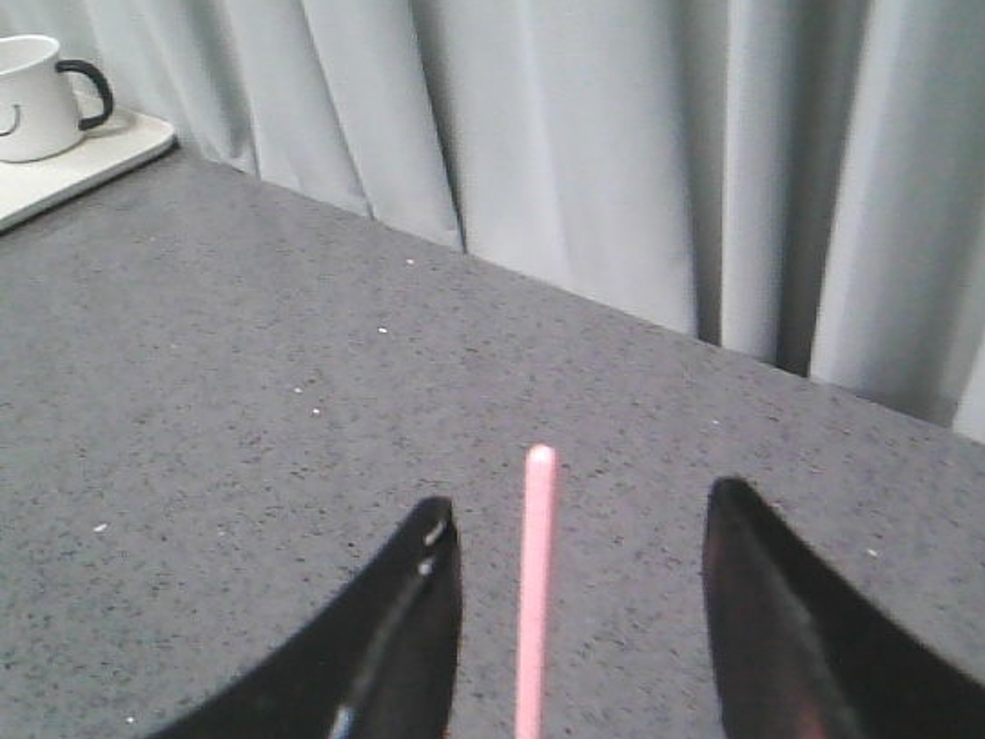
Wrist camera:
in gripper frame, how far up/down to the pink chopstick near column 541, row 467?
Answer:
47 mm down
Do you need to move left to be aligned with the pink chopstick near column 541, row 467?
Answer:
Yep
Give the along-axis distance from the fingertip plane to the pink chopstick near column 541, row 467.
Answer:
102 mm
